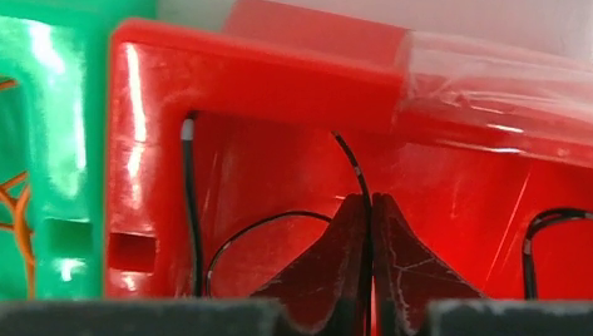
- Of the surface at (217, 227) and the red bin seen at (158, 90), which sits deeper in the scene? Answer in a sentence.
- Between the surface at (217, 227) and the red bin seen at (158, 90), the object deeper in the scene is the surface at (217, 227).
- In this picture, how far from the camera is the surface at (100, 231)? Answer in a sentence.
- The surface at (100, 231) appears at a camera distance of 3in.
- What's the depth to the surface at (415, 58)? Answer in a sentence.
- The surface at (415, 58) is at a depth of 3in.
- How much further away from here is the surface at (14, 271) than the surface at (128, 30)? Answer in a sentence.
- The depth of the surface at (14, 271) exceeds that of the surface at (128, 30) by 4in.
